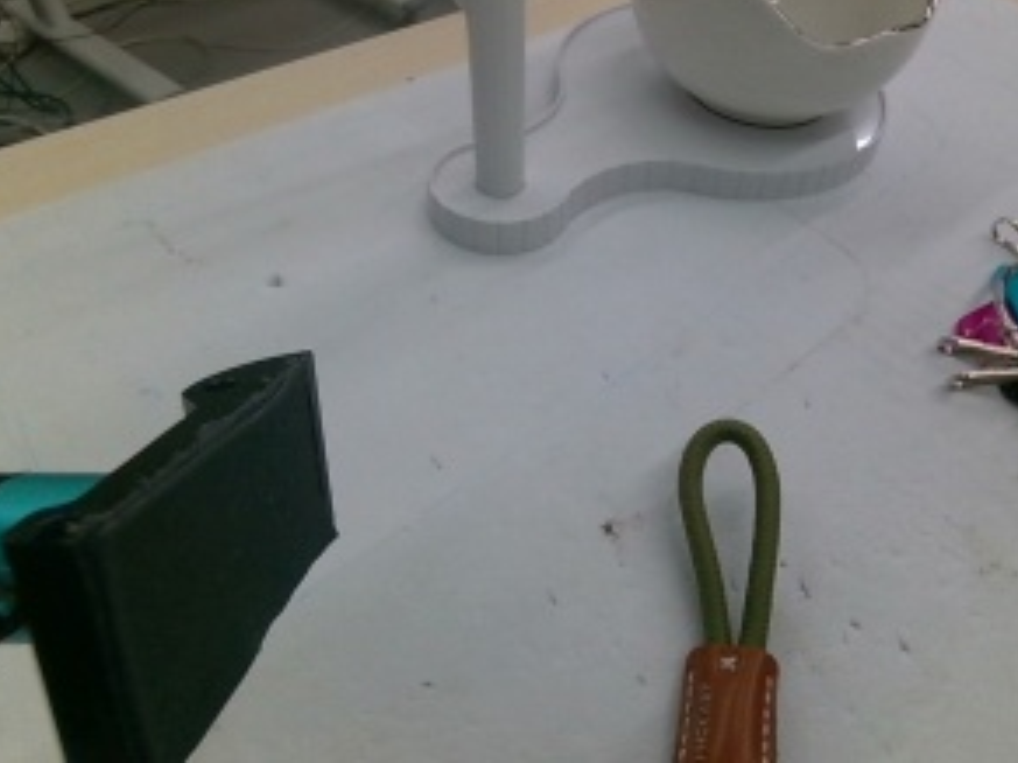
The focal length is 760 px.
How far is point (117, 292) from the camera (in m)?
0.269
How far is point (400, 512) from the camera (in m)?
0.223
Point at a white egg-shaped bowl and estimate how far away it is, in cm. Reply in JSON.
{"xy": [795, 40], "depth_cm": 29.3}
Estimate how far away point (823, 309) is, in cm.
29.7
